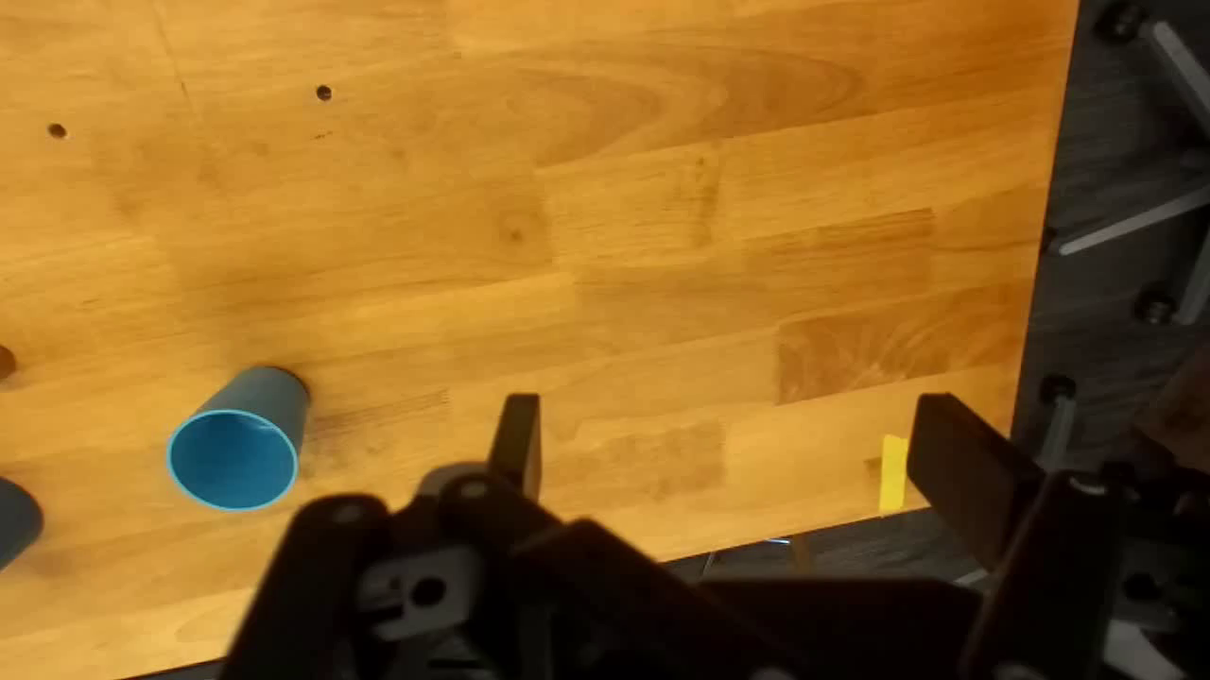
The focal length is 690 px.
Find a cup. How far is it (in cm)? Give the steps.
Position in the image: (233, 447)
Endpoints: (208, 400), (289, 487)
Apparent span = √((289 - 208)² + (487 - 400)²) = 119 px
Actual span ≈ 7.6 cm
Depth = focal length × actual span / apparent span = 690 × 7.6 / 119 = 44.1 cm
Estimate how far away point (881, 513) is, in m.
0.654
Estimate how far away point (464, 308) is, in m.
0.510
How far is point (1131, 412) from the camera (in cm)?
169.5
